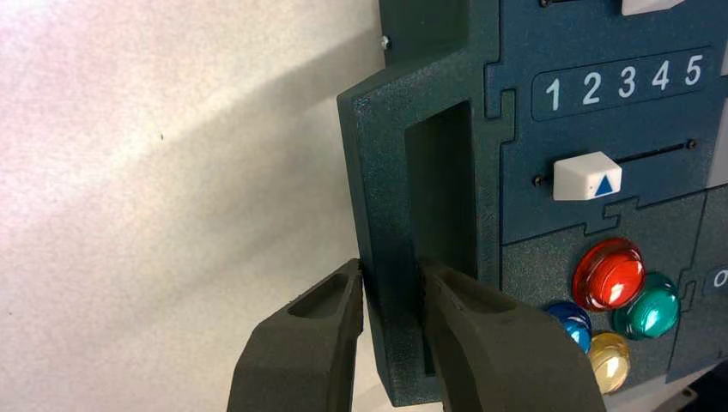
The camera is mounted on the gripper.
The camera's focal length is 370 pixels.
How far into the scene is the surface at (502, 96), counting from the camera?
11.5 cm.
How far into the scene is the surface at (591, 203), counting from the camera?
14.0 cm.
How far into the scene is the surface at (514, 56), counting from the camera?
11.2 cm.
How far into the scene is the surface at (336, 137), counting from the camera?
19.3 cm.
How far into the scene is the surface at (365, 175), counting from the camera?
11.1 cm.
